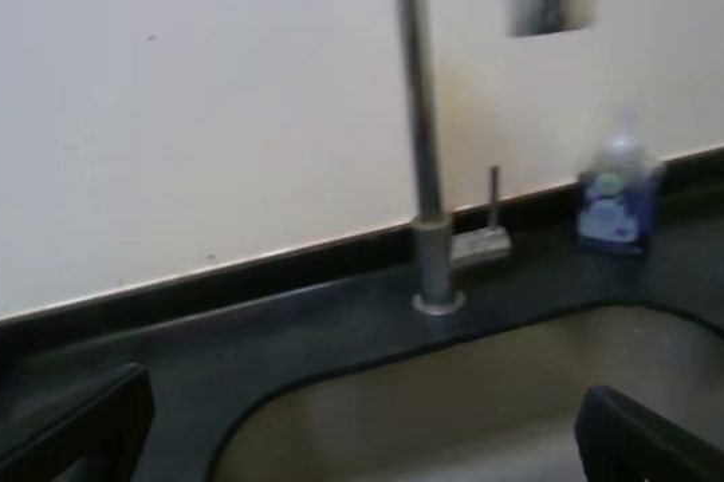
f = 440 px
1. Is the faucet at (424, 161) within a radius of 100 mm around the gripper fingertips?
No
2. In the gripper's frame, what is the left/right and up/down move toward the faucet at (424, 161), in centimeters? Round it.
Right by 5 cm / down by 4 cm
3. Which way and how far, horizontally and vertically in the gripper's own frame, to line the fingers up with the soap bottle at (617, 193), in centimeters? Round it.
Right by 25 cm / down by 9 cm
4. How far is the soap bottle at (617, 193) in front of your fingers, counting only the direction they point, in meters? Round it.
0.35 m
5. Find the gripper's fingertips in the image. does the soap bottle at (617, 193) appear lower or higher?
Higher
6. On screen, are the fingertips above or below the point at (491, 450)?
Above
